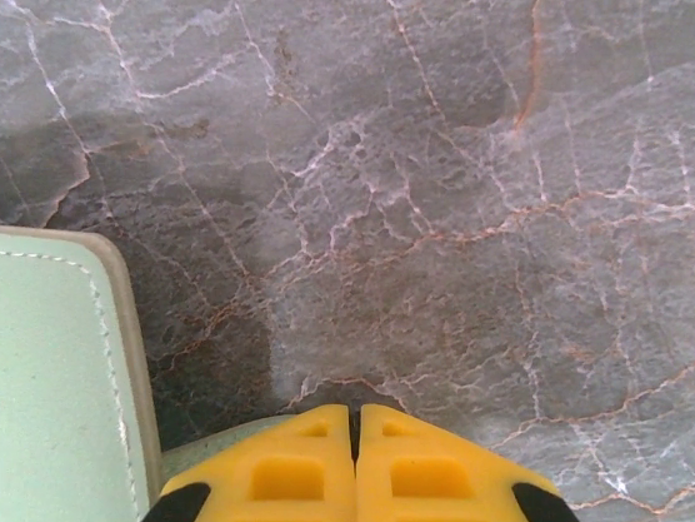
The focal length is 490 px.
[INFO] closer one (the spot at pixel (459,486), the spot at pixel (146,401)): the spot at pixel (459,486)
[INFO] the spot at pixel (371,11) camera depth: 7.6 centimetres
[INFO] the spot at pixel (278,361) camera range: 9.6 centimetres
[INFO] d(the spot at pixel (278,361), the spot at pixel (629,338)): 6.5 centimetres
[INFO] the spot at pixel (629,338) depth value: 8.6 centimetres
